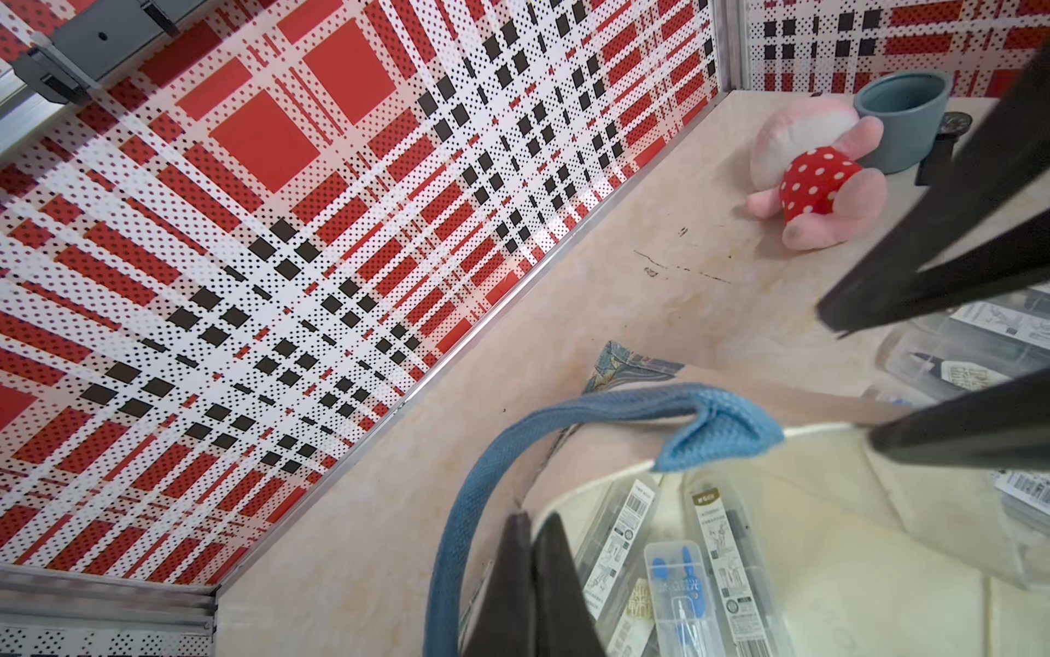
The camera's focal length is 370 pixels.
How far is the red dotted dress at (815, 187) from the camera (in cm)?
41.8
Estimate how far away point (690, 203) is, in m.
0.55
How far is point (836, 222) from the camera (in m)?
0.38
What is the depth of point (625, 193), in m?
0.65
